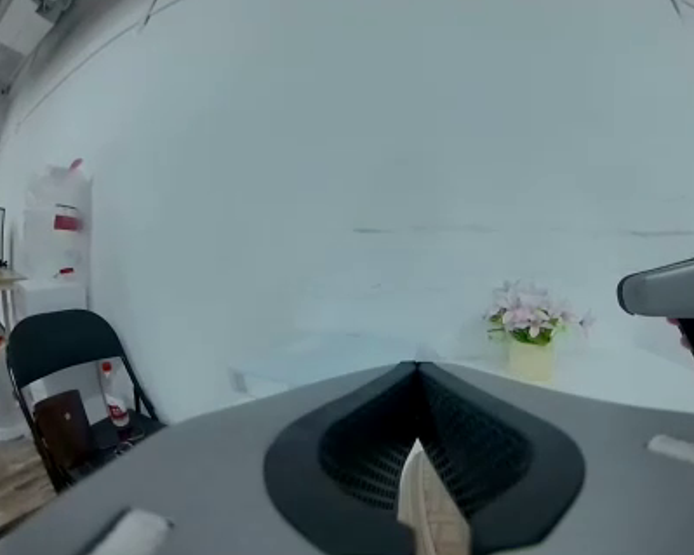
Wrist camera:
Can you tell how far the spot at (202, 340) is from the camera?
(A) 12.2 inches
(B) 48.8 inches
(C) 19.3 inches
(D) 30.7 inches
(D) 30.7 inches
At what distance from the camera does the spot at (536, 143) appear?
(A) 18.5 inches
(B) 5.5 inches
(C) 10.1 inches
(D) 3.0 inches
(A) 18.5 inches
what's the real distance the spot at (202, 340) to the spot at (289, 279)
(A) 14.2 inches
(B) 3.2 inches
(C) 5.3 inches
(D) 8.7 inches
(A) 14.2 inches
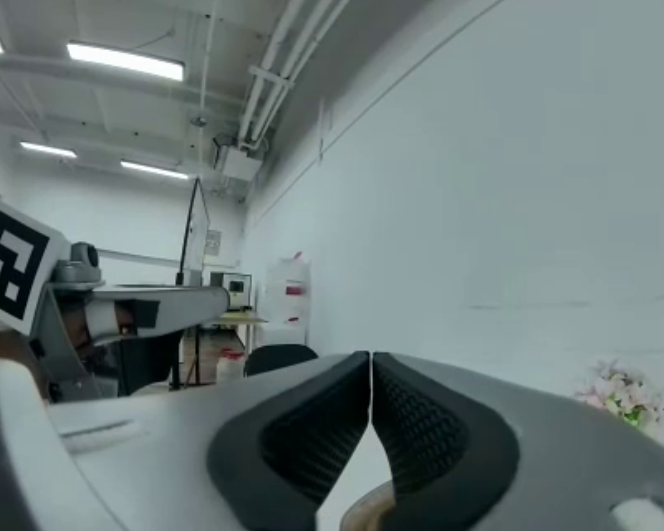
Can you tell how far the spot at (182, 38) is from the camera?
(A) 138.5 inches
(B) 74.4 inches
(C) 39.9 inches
(B) 74.4 inches
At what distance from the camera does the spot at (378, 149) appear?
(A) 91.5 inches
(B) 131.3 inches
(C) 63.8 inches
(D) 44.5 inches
(D) 44.5 inches
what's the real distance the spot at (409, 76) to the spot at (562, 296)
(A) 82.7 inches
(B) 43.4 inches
(B) 43.4 inches
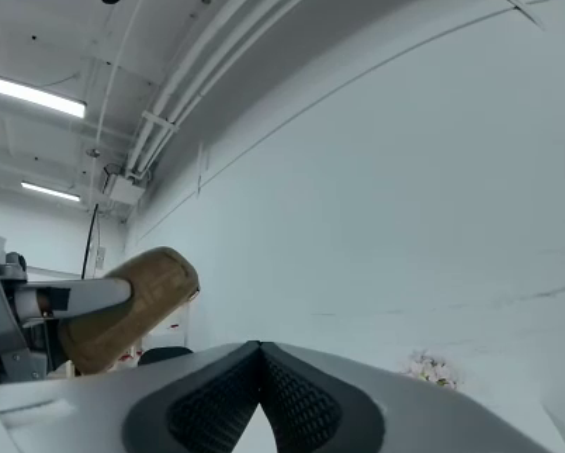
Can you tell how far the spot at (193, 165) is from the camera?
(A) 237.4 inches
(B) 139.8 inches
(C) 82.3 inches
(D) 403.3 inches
(C) 82.3 inches
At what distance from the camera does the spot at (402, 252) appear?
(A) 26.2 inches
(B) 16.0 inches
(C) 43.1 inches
(A) 26.2 inches
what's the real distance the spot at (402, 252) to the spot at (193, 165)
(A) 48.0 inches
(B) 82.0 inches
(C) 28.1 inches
(B) 82.0 inches
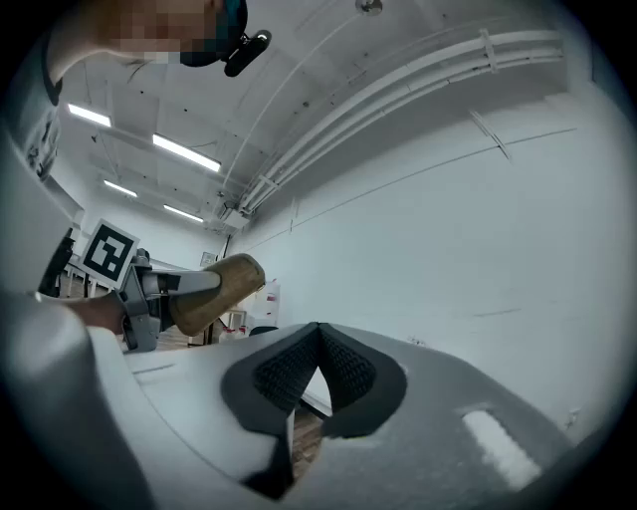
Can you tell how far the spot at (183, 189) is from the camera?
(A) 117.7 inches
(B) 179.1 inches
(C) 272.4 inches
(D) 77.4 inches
(A) 117.7 inches
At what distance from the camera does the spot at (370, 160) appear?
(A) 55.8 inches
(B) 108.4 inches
(A) 55.8 inches
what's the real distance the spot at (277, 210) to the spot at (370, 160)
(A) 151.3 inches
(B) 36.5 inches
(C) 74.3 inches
(C) 74.3 inches
